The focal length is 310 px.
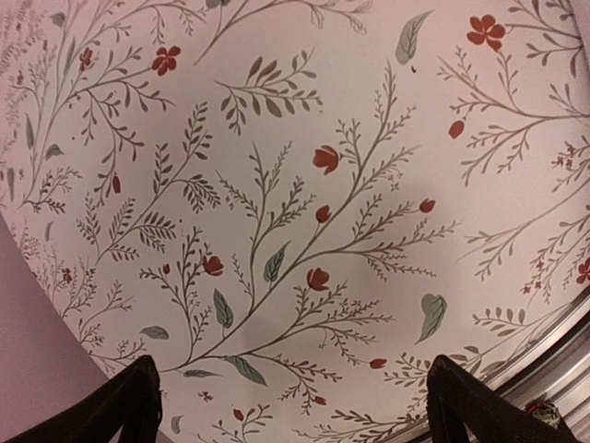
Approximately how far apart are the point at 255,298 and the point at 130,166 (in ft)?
0.343

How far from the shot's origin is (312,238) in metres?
0.146

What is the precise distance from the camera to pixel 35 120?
18.7 centimetres

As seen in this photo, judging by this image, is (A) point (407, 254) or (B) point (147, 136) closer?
(A) point (407, 254)

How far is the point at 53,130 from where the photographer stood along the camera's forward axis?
0.596 ft

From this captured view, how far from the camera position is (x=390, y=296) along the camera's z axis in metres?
0.141

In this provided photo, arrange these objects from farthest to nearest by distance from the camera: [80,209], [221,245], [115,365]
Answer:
[115,365] → [80,209] → [221,245]

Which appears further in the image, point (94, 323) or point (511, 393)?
point (94, 323)

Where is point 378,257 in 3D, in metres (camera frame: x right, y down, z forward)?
(0.039, 0.019, 0.140)

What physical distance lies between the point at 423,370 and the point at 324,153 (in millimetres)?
123

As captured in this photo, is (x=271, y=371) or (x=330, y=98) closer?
(x=330, y=98)

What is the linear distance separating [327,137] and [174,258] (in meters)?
0.107

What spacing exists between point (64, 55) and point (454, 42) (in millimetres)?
249

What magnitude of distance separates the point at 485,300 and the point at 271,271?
10.8 cm

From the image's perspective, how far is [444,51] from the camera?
4.52 inches

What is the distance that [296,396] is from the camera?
166 mm

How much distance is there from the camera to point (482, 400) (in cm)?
6.2

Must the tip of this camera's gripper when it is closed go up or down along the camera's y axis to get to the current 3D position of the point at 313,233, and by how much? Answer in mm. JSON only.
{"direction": "up", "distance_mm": 45}

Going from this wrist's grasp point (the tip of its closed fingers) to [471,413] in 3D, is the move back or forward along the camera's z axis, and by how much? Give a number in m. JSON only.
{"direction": "back", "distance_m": 0.029}

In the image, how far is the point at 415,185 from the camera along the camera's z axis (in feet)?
0.425

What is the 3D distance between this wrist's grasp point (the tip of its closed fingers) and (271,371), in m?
0.083

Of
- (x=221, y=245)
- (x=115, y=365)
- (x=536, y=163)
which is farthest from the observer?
(x=115, y=365)

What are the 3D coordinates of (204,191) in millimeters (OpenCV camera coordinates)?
(-45, -13, 156)

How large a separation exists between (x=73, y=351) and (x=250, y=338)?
19.6 centimetres

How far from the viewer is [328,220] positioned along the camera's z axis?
142 mm

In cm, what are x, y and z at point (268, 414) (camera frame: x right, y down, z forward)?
(-1.5, 12.7, 17.4)

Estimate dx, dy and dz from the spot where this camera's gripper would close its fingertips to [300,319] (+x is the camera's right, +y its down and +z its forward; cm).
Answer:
(0.4, 0.0, 6.3)
